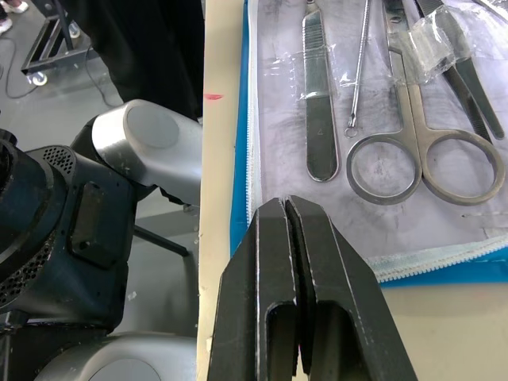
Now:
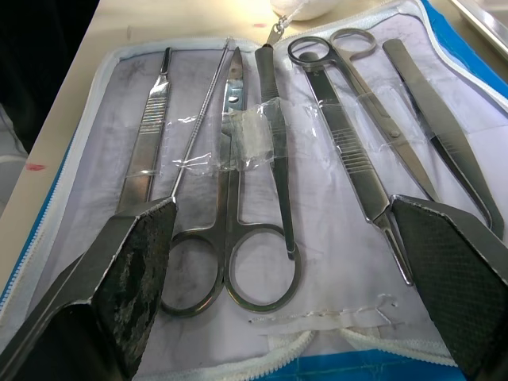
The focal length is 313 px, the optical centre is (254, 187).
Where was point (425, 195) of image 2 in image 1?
out of view
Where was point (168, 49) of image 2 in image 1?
out of view
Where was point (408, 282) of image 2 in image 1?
out of view
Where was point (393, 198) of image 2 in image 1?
out of view
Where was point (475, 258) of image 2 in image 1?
on the gripper
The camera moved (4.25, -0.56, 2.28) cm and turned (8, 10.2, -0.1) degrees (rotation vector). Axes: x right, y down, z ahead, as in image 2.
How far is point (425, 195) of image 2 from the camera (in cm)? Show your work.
In image 1: out of view, so can't triangulate
Depth ≈ 9.8 cm
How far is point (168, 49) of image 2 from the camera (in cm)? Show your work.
In image 1: out of view, so can't triangulate
Depth ≈ 15.4 cm
